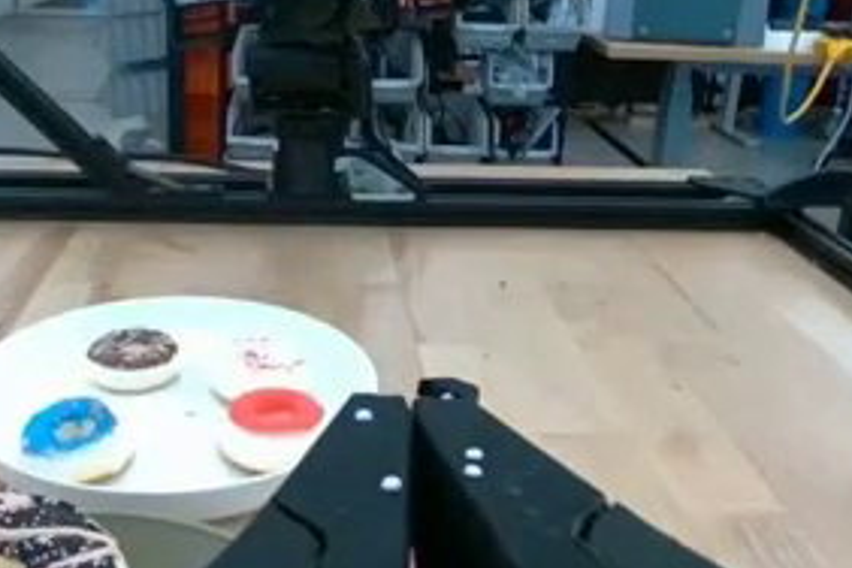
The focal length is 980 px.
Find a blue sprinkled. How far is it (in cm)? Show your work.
Position in the image: (74, 424)
Edge pixels: (22, 446), (107, 408)
Apparent span = √((107 − 22)² + (446 − 408)²) = 93 px
Physical span ≈ 4.0 cm
Depth = focal length × physical span / apparent span = 980 × 4.0 / 93 = 42.2 cm
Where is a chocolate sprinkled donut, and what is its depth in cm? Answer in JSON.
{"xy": [7, 557], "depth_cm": 31.6}
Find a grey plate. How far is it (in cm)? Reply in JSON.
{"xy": [167, 548], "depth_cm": 35.0}
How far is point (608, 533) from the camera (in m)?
0.070
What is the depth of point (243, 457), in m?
0.410
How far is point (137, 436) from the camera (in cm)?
44.1
